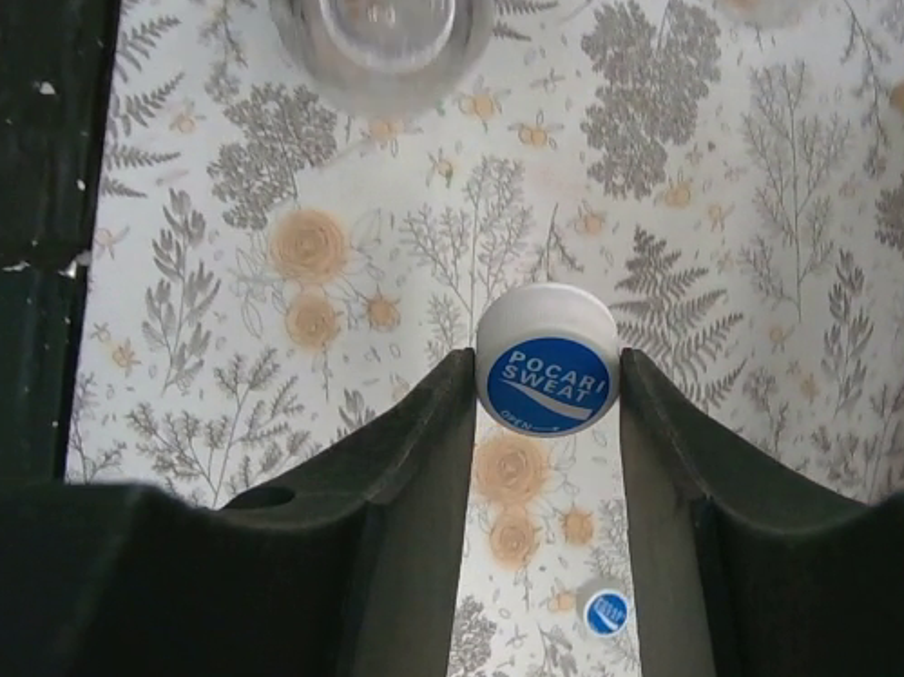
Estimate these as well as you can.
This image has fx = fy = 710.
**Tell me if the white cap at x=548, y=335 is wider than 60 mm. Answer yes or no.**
no

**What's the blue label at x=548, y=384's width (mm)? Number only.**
24

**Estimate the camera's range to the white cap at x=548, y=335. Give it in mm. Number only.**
136

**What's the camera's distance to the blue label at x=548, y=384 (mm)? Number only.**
141

